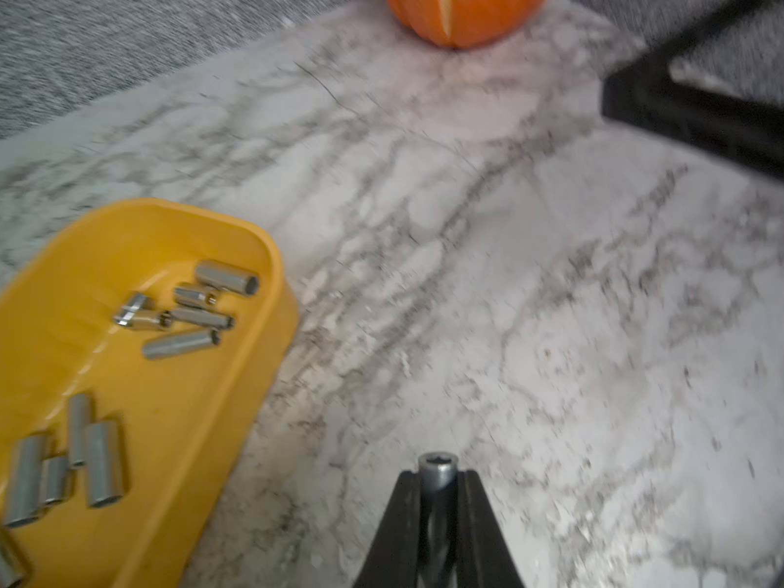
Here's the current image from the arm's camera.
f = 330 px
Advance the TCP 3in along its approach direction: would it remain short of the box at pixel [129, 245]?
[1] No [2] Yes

2

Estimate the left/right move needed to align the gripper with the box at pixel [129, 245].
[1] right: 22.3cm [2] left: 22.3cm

2

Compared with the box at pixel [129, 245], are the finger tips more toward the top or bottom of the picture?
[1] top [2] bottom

2

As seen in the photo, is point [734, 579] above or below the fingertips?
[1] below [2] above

1

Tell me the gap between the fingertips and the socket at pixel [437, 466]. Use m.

0.016m

